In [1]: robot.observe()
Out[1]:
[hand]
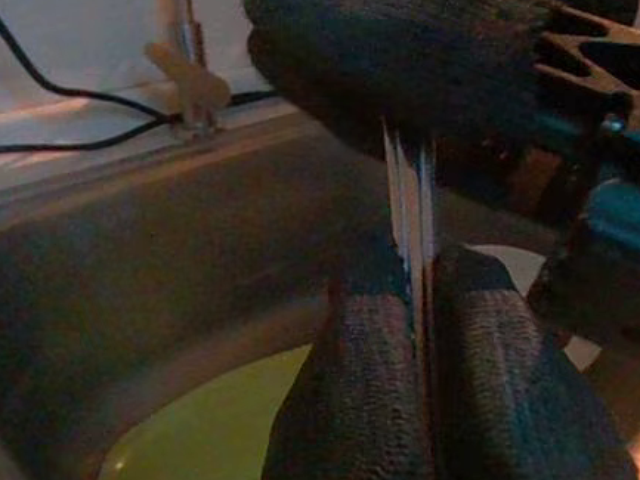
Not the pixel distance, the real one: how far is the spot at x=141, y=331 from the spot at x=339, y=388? About 42.6 centimeters apart.
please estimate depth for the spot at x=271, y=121 Estimated at 53.7 centimeters.
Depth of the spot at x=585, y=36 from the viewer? Approximately 10.3 centimeters.
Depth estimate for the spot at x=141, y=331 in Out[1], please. The depth is 46.5 centimeters.
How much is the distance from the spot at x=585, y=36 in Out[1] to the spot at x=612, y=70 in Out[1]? Best guess: 0.9 centimeters.
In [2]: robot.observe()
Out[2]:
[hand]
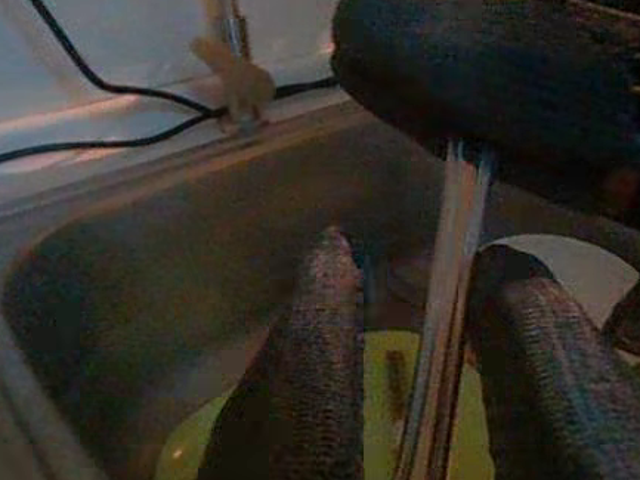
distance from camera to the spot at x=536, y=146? About 9.5 centimeters.
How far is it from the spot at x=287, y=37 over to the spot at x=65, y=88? Just about 20.6 centimeters.
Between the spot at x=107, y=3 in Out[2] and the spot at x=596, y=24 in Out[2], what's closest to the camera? That's the spot at x=596, y=24 in Out[2].
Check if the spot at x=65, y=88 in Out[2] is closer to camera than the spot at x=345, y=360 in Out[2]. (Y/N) N
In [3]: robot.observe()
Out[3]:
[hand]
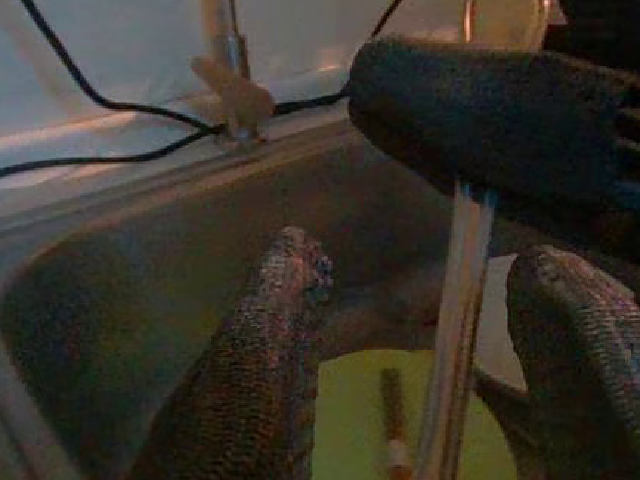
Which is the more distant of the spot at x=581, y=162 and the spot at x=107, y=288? the spot at x=107, y=288
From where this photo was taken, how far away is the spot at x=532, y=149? Roughly 9.6 centimeters from the viewpoint.
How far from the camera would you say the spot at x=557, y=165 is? The camera is 9.3 centimeters from the spot at x=557, y=165.
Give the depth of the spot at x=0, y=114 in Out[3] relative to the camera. I'd estimate 45.7 centimeters.
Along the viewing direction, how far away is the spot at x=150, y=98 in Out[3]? Roughly 51.7 centimeters.
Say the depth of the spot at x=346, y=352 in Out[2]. The spot at x=346, y=352 in Out[2] sits about 7.1 centimeters away.
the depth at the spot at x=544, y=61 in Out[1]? Depth: 10.0 centimeters.
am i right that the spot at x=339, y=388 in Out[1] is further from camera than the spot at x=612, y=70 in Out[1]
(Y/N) N
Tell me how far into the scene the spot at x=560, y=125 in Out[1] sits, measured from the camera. Around 9.3 centimeters.
